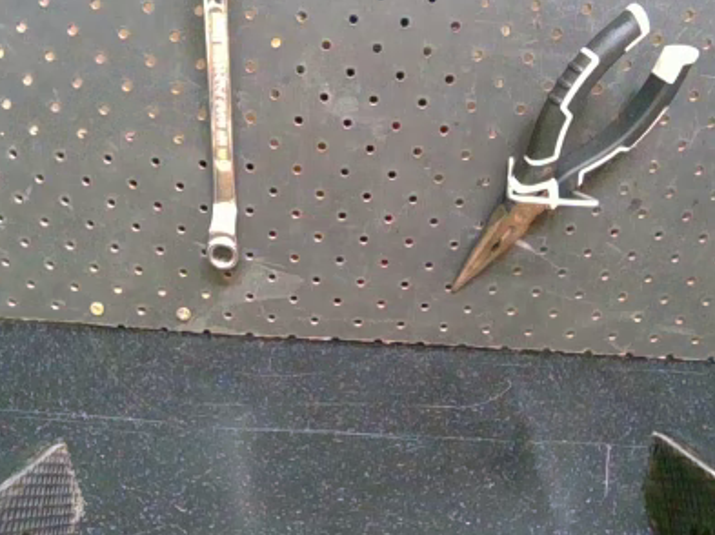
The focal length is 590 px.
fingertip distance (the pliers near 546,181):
240 millimeters
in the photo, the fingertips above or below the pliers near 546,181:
below
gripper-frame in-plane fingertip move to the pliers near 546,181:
88 millimeters right, then 26 millimeters down
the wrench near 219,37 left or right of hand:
left
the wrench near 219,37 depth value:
289 millimeters
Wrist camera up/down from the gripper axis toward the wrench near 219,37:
up
